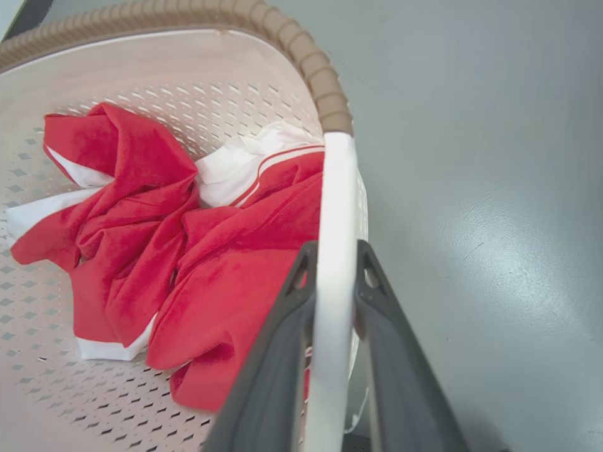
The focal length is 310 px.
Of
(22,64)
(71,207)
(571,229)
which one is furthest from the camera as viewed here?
(571,229)

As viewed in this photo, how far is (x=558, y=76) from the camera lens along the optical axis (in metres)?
0.326

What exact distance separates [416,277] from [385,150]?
169 millimetres

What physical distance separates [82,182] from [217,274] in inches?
4.83

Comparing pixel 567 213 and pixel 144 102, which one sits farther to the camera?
pixel 567 213

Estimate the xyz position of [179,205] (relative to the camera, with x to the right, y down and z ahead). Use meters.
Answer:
(-0.090, -0.015, 0.234)

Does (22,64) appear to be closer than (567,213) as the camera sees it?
Yes

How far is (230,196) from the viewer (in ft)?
0.759

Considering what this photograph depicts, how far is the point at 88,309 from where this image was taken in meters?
0.221

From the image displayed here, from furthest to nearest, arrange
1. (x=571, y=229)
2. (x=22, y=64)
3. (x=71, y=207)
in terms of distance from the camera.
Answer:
(x=571, y=229)
(x=71, y=207)
(x=22, y=64)

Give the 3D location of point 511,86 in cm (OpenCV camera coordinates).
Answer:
(25.3, -16.8, 34.6)

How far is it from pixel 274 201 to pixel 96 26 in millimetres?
126

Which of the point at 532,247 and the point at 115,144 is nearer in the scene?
the point at 115,144

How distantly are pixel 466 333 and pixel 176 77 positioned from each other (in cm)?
39.5

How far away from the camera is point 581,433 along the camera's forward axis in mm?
310

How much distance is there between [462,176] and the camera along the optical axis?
0.366 metres

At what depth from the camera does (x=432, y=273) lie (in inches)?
14.88

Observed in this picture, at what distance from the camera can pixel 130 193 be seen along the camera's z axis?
0.222 m

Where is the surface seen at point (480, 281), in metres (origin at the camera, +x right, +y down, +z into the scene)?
(0.217, 0.067, 0.356)

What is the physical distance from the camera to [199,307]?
0.188 meters

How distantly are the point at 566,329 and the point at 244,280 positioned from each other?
0.370 meters

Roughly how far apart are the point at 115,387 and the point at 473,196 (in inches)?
15.61

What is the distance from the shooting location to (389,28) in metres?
0.404
